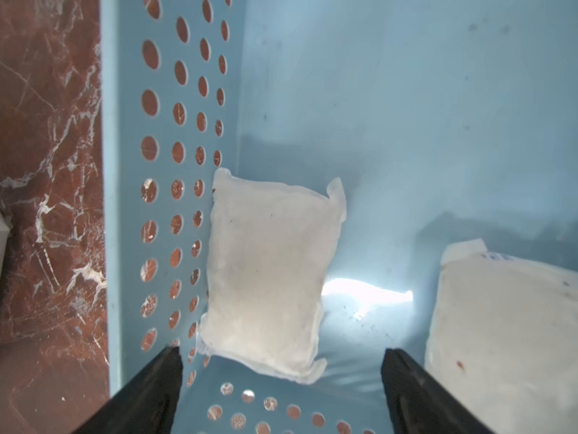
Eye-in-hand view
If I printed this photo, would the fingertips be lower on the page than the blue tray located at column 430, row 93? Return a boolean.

True.

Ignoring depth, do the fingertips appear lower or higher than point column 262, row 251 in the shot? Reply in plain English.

The fingertips are lower in the shot.

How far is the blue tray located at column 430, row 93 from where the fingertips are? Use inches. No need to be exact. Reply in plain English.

Straight-line range from the fingertips to the blue tray located at column 430, row 93: 5 in.

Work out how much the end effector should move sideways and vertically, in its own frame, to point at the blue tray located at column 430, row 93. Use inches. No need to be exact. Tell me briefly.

Shift 3 in to the right and 3 in up.

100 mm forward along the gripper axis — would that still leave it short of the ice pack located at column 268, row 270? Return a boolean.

false

